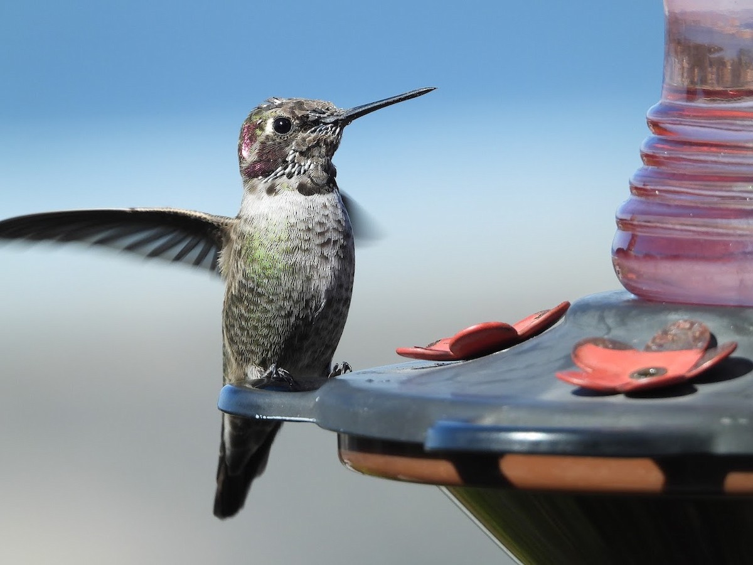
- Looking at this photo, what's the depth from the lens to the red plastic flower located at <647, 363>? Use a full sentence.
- The camera depth at the red plastic flower located at <647, 363> is 261 mm.
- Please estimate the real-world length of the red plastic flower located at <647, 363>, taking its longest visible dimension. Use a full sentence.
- The object referred to as the red plastic flower located at <647, 363> is roughly 29 mm long.
